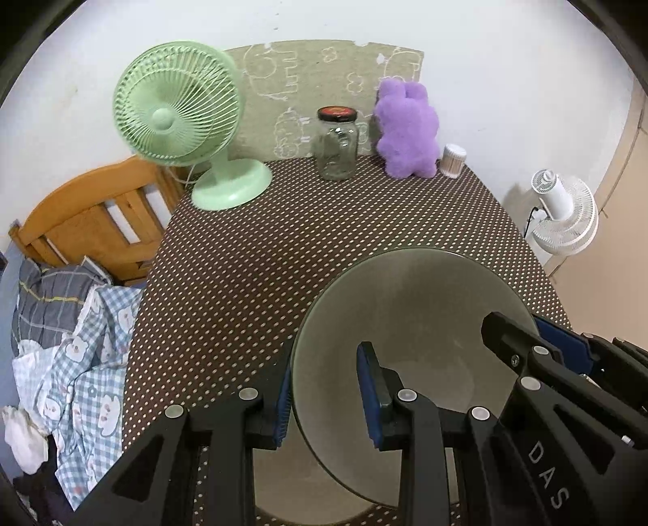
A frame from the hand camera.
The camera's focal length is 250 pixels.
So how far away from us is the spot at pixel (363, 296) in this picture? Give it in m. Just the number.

0.124

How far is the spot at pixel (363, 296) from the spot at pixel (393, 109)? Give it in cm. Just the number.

44.1

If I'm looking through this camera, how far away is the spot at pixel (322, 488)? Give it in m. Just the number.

0.182

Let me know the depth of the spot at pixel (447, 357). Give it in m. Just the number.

0.134

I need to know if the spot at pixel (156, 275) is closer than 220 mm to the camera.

no

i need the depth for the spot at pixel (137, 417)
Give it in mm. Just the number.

204

